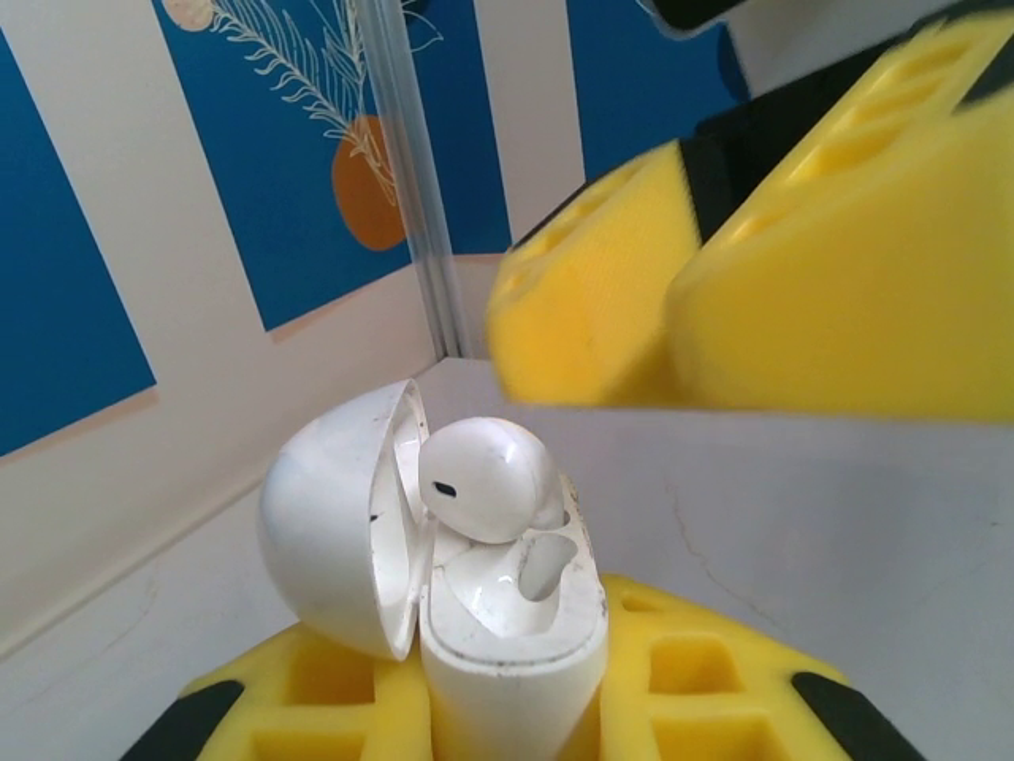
> where is the earbud relative to the camera? answer as x, y, z in cm, using x right, y down, z forward.
(-0.2, 1.2, 7.1)
> Measured from the camera, what are the coordinates of the lid along x right, y down, z forward? Please use cm.
(-1.5, 1.5, 5.8)
